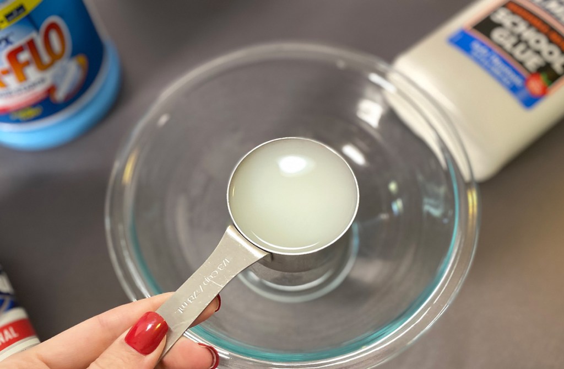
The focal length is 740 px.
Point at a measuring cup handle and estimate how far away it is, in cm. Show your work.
Location: (207, 283)
Opposite edges: (161, 356), (245, 239)
Apparent size = sqrt((245 - 161)^2 + (356 - 239)^2) = 144 px
Real size: about 6.6 cm
Distance = focal length * real size / apparent size = 740 * 6.6 / 144 = 33.9 cm
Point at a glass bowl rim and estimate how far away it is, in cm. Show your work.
Location: (417, 313)
Opposite edges: (121, 143), (465, 271)
Apparent size = sqrt((465 - 121)^2 + (271 - 143)^2) = 367 px
Real size: about 19.7 cm
Distance = focal length * real size / apparent size = 740 * 19.7 / 367 = 39.7 cm
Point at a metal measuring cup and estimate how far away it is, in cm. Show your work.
Location: (239, 261)
Opposite edges: (163, 317), (357, 193)
Apparent size = sqrt((357 - 163)^2 + (317 - 193)^2) = 230 px
Real size: about 10.9 cm
Distance = focal length * real size / apparent size = 740 * 10.9 / 230 = 35.1 cm
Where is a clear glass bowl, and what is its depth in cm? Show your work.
Location: (381, 232)
Opposite edges: (119, 156), (472, 249)
Apparent size = sqrt((472 - 119)^2 + (249 - 156)^2) = 365 px
Real size: about 21.2 cm
Distance = focal length * real size / apparent size = 740 * 21.2 / 365 = 43.0 cm
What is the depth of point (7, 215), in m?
0.46
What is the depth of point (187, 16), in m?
0.52
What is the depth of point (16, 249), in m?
0.45
